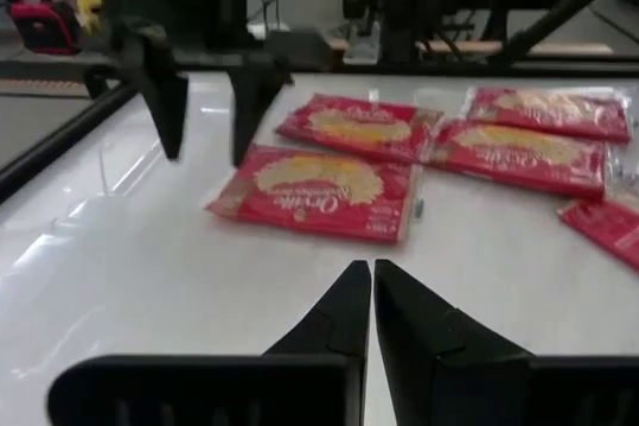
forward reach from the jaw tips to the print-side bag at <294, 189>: 8.7 inches.
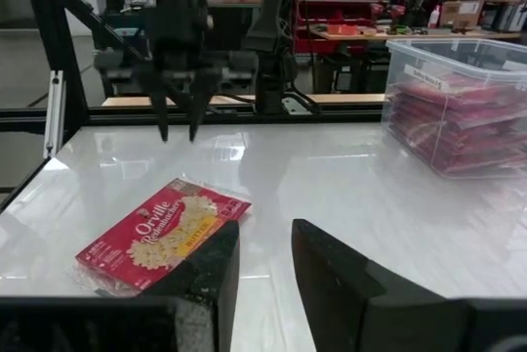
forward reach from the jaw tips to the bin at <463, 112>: 11.5 inches.
